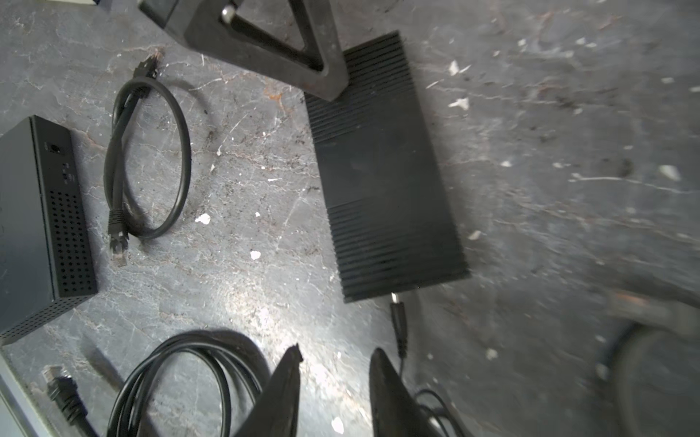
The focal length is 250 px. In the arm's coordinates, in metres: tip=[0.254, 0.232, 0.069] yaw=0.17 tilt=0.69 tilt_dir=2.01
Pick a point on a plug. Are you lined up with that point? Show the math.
Plug: pixel (398, 325)
Where the gripper would land, going straight down: (354, 324)
Error right in the picture ≈ 0.027 m
Error up in the picture ≈ 0.002 m
Picture right, in the arm's axes = (cos(yaw), sin(yaw)) = (cos(0.17), sin(0.17)) = (0.986, 0.169)
Picture up, in the arm's axes = (-sin(yaw), cos(yaw)) = (-0.169, 0.986)
Move = error right · picture right + error up · picture up = 0.027 · (0.986, 0.169) + 0.002 · (-0.169, 0.986) = (0.026, 0.007) m
Target = tip + move = (0.254, 0.232) + (0.026, 0.007) = (0.280, 0.239) m
Distance to move = √(0.026² + 0.007²) = 0.027 m
Lined up (within 0.02 m)? 0.027 ≥ 0.02, so no
